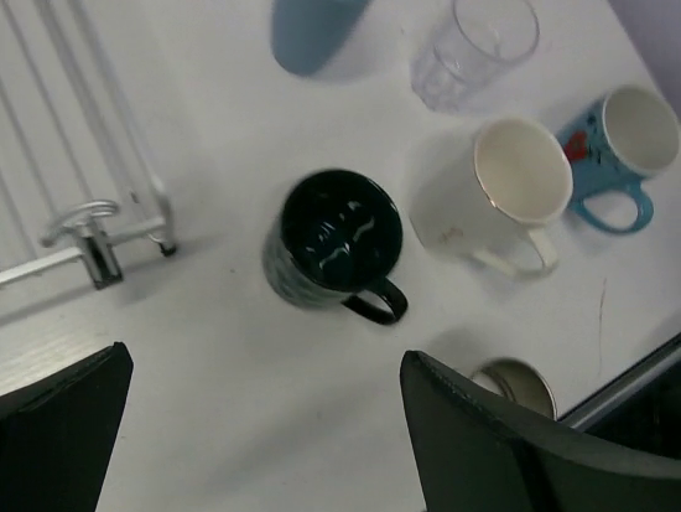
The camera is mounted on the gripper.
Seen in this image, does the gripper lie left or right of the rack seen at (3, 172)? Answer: Right.
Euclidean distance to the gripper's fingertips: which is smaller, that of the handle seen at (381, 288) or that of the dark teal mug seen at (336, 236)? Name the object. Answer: The handle.
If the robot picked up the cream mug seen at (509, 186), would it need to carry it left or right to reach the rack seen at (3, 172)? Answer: Left.
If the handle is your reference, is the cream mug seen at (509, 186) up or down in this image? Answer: Up.
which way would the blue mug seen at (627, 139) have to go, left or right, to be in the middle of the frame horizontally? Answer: Left.
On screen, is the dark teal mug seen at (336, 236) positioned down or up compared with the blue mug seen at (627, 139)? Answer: Down.
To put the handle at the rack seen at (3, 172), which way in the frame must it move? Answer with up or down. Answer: Up.
